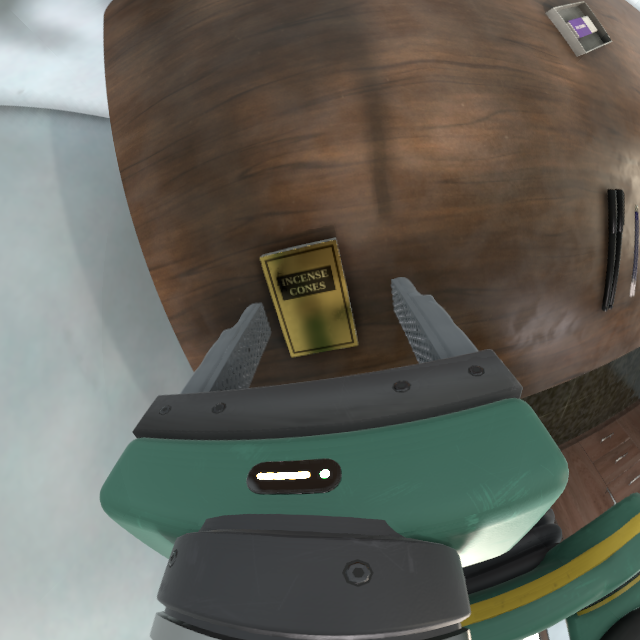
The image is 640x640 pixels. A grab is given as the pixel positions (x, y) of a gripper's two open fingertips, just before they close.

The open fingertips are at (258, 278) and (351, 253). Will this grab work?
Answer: Yes

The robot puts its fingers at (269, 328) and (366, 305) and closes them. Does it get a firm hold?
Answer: Yes

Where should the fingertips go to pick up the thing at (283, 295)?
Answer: [[265, 309], [360, 290]]

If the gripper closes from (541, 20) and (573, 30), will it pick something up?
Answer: Yes

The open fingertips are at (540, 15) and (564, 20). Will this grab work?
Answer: Yes

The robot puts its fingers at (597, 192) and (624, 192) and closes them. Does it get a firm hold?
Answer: No

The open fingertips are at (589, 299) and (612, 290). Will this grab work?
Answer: No

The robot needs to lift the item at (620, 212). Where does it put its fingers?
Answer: [[598, 241], [624, 236]]

